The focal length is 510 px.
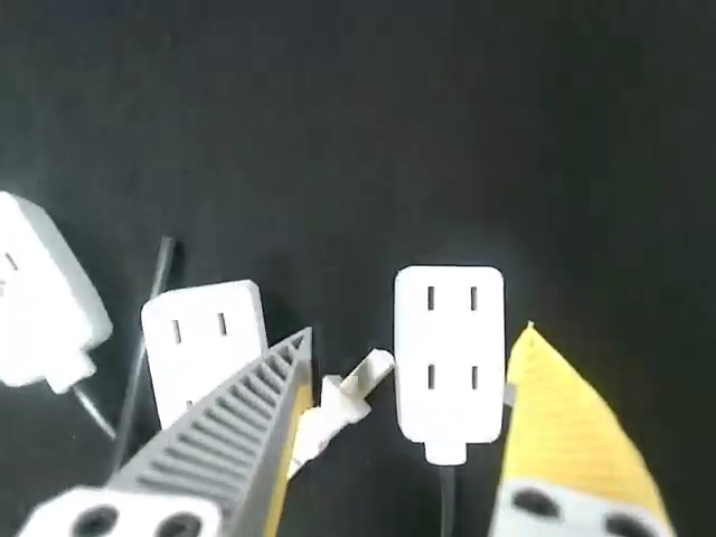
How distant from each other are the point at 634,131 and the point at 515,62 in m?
0.043

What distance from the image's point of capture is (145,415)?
14.6cm

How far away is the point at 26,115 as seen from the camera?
0.153 metres

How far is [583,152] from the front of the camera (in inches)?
6.17

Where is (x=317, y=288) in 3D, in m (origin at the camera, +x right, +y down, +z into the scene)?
(-0.009, 0.008, 0.151)

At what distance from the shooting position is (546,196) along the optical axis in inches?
6.11

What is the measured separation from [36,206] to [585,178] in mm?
163

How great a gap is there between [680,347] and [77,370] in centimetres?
17.3

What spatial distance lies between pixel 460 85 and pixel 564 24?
39 mm

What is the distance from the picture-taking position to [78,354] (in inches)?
5.45

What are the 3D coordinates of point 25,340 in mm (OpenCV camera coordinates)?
(-86, 21, 137)

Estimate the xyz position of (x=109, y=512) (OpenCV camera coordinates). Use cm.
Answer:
(-3.4, 3.5, 7.2)

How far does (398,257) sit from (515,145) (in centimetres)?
5.0

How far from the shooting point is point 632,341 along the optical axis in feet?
0.499

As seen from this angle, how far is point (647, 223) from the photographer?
15.5 cm

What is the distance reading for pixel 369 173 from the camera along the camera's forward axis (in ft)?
0.505

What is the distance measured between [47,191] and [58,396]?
60 millimetres

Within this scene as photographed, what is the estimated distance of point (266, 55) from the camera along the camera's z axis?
0.157m
